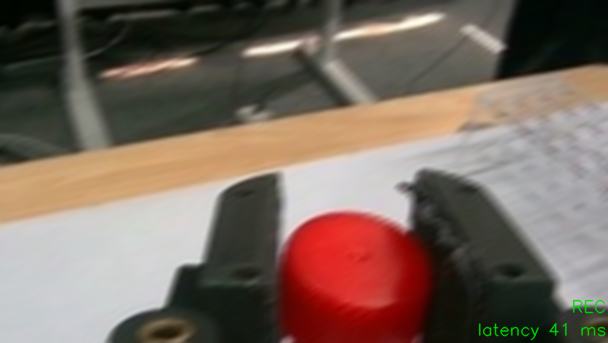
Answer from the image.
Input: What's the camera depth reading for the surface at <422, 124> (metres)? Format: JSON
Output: {"answer_m": 0.602}
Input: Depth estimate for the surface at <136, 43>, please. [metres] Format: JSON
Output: {"answer_m": 2.070}
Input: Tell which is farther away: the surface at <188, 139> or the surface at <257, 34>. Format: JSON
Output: {"answer": "surface at <257, 34>"}
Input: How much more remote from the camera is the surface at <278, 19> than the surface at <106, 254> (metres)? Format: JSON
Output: {"answer_m": 1.923}
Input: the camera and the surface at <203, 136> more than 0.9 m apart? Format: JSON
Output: {"answer": false}
